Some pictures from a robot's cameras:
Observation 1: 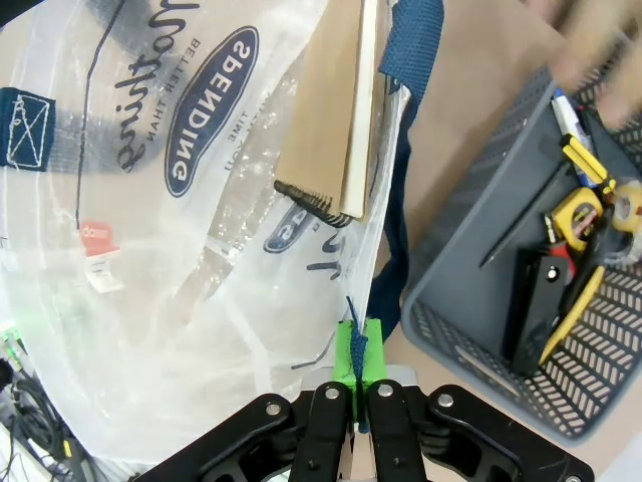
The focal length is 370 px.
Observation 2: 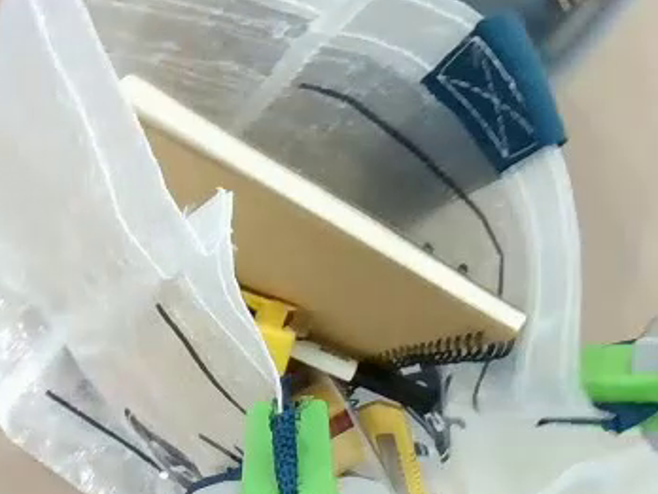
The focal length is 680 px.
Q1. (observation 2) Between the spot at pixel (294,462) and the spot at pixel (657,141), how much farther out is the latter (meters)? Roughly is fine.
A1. 0.42

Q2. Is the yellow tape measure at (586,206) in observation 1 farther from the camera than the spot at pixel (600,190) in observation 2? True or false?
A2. false

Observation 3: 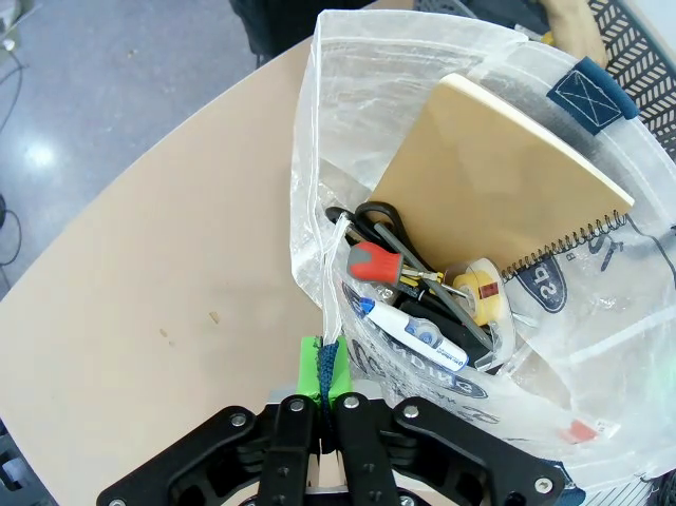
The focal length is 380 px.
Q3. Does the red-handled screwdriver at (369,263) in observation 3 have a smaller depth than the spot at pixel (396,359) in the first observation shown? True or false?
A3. true

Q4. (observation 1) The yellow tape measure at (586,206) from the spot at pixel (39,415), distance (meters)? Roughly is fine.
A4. 1.09

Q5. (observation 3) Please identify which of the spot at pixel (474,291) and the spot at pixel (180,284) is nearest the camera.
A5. spot at pixel (474,291)

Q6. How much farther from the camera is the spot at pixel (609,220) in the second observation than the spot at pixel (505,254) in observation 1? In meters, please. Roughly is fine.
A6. 0.18

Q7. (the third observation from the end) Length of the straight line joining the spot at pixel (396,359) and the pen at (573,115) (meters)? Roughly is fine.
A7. 0.31

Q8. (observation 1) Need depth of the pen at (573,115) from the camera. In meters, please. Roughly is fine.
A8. 0.29

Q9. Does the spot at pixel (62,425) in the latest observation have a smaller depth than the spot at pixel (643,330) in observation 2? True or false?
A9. true

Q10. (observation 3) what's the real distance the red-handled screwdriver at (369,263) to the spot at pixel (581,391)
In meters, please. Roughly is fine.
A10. 0.24

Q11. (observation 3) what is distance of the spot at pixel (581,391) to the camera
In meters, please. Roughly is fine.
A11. 0.30

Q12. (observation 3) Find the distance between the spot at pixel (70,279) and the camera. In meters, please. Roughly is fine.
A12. 0.36

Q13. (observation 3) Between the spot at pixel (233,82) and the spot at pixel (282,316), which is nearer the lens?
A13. spot at pixel (282,316)

